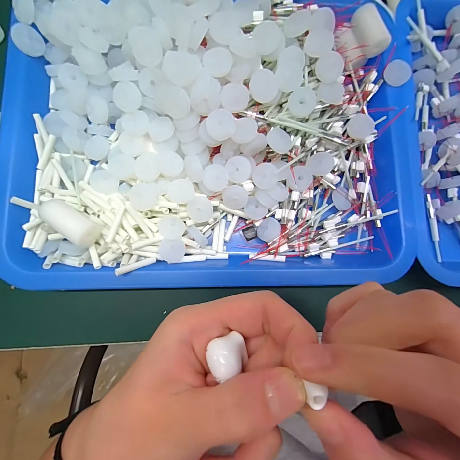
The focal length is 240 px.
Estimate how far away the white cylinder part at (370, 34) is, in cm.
21.4
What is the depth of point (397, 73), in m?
0.209
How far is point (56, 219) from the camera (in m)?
0.168
